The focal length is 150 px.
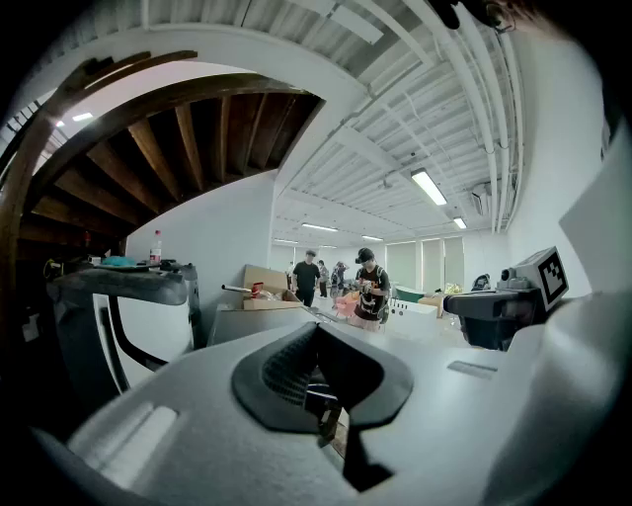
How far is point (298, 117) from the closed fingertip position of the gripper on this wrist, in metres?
1.798

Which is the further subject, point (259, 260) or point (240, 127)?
point (259, 260)

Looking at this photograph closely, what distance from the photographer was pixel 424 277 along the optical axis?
540.1 centimetres

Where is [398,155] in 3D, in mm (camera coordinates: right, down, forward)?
(1161, -1338, 1737)

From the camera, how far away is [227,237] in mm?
1718

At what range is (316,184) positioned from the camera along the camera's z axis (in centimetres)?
275.2

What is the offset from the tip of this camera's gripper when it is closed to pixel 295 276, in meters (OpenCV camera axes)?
(-0.482, 0.551, 3.284)

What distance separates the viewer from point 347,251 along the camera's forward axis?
6064 millimetres

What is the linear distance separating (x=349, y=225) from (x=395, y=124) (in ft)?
13.494

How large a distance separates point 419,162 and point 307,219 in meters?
3.765

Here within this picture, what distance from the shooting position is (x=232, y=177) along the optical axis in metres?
1.661

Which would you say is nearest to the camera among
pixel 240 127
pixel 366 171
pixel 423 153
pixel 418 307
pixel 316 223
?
pixel 240 127

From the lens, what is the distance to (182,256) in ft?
4.564

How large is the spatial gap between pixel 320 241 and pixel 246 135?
5498 mm

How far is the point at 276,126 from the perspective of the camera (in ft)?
3.780

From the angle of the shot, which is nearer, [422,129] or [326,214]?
[422,129]

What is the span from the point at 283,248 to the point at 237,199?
467.2 centimetres

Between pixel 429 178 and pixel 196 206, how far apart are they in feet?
9.721

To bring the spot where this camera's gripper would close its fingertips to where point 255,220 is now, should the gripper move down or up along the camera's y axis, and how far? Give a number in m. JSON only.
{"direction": "up", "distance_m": 0.458}

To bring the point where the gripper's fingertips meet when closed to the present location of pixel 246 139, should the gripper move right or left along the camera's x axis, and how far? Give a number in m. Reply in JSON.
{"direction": "left", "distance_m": 0.659}

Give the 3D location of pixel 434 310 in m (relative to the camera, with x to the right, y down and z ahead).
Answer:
(2.812, 1.438, 2.829)

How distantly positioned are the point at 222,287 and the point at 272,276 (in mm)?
926

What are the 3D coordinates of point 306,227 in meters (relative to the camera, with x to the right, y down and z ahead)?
(-0.350, -0.821, 5.378)

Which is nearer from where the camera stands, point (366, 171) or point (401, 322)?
point (366, 171)

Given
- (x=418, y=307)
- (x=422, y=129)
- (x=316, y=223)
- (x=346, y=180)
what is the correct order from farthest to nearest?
(x=316, y=223) → (x=418, y=307) → (x=346, y=180) → (x=422, y=129)

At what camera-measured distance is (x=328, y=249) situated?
6.502m

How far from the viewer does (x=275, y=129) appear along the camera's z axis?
1.203 metres
